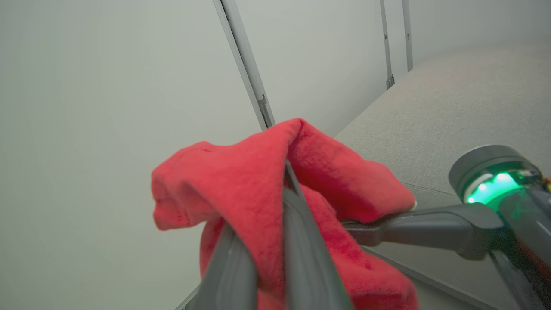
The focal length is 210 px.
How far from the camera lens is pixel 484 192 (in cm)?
11.0

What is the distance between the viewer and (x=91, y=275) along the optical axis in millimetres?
472

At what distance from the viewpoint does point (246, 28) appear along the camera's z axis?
676mm

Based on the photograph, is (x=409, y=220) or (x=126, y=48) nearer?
(x=409, y=220)

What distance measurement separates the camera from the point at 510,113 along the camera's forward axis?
425mm

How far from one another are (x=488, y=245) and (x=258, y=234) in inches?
4.03

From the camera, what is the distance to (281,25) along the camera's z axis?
76.9 centimetres

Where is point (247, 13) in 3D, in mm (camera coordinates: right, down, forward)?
(-90, -438, 670)

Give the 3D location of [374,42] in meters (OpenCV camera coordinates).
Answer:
(0.610, -0.650, 1.273)

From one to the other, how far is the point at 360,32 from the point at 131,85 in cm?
115.6

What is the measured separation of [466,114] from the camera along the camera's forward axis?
0.47 metres

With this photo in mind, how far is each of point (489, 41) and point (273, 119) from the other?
3.910ft

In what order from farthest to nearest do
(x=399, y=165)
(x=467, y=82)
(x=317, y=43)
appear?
1. (x=317, y=43)
2. (x=467, y=82)
3. (x=399, y=165)

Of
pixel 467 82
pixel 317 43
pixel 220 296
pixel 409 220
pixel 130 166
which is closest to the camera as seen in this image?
pixel 220 296

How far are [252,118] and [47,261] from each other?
630 millimetres

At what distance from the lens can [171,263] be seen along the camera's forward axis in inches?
23.72

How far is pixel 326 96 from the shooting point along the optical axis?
3.331 ft

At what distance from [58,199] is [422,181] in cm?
73.6

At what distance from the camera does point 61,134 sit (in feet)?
1.36

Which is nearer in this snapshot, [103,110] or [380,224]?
[380,224]

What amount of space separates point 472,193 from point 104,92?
61.9 centimetres

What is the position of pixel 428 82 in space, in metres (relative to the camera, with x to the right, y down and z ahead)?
(0.526, -0.229, 0.709)

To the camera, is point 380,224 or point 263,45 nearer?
point 380,224
